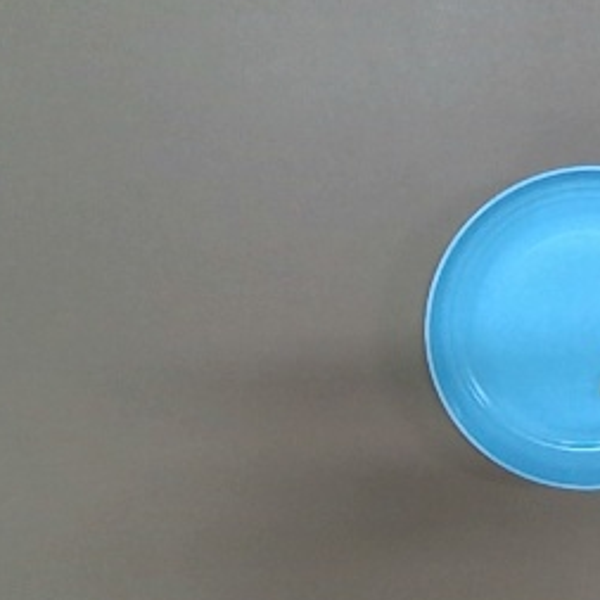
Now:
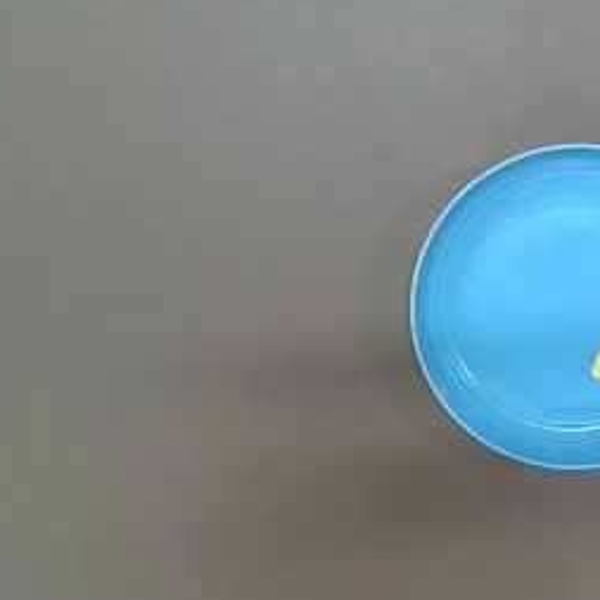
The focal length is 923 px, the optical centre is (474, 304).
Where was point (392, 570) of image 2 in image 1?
[401, 587]
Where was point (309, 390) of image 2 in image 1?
[322, 405]
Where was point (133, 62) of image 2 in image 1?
[155, 77]
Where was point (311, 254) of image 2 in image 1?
[327, 271]
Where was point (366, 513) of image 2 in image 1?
[376, 529]
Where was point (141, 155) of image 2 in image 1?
[159, 168]
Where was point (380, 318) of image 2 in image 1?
[394, 335]
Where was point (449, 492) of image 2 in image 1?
[459, 509]
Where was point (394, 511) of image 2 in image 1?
[404, 527]
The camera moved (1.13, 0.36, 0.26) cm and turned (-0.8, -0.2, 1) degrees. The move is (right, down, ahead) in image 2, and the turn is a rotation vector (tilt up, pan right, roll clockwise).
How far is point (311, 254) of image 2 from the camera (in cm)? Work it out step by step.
In image 1: (327, 271)
Lens distortion: small
Without the rotation = (327, 271) rotated by (0.8, 0.2, -1) degrees = (330, 261)
Disparity in x = 330 - 311 = 19 px
Pixels from centre = 330 - 474 = -144 px
Depth = (focal length * move right - pixels from centre * move ahead) / disparity = (923 * 1.13 - (-144) * 0.26) / 19 = (1042.99 - (-37.44)) / 19 = 1080.43 / 19 = 56.9 cm
